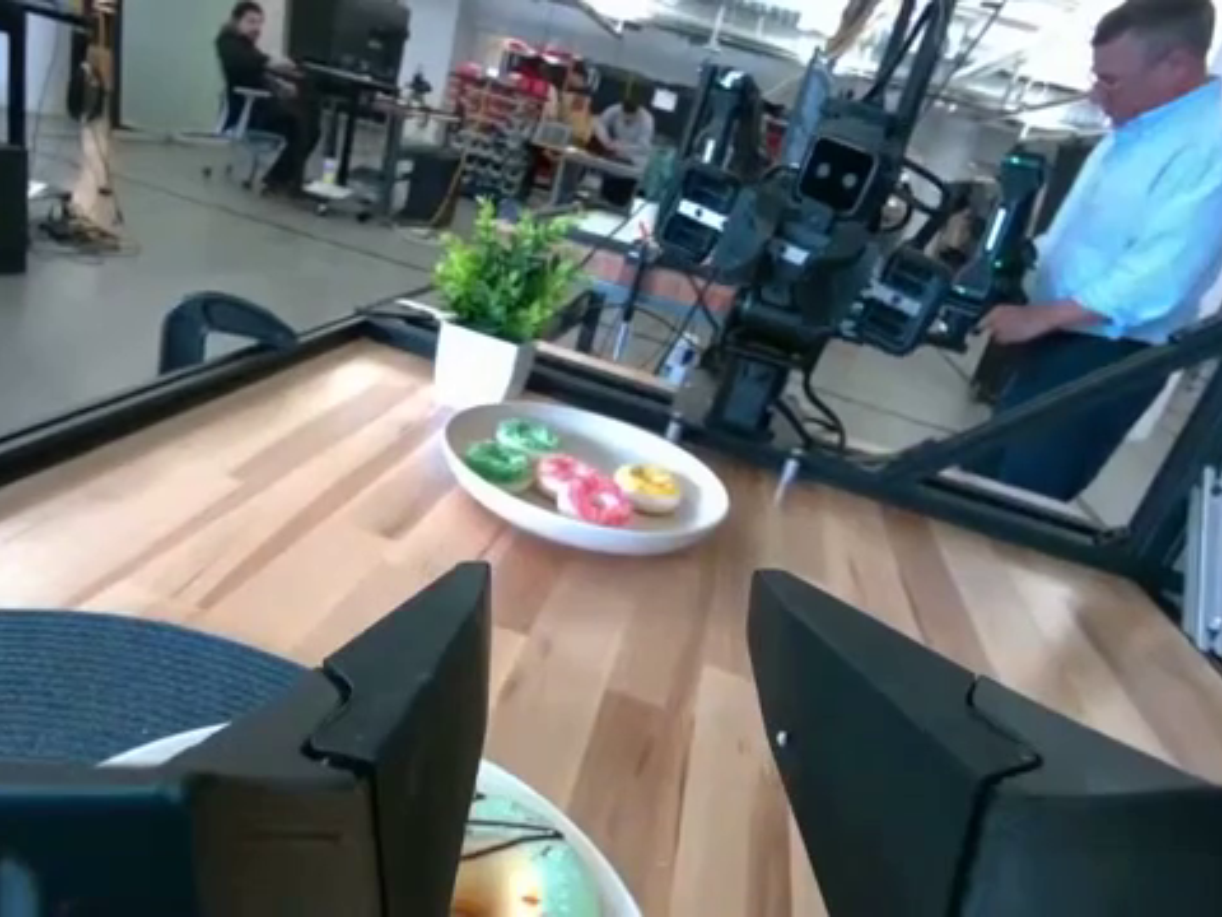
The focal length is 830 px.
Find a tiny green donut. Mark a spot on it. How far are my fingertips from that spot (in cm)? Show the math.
Where the fingertips would meet: at (639, 612), depth ≈ 11.0 cm
Tiny green donut: at (497, 462), depth ≈ 54.0 cm
Ahead = object depth − fingertip depth = 54.0 − 11.0 = 43.0 cm
Right of the fingertips ≈ -5.3 cm
Down from the fingertips ≈ -2.3 cm
Distance = √(ahead² + right² + down²) = √(43.0² + (-5.3)² + (-2.3)²) = 43.4 cm
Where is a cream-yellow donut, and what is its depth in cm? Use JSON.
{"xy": [650, 485], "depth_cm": 57.5}
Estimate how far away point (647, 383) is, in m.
0.83
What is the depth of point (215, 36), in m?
4.67
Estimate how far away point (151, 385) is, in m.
0.54
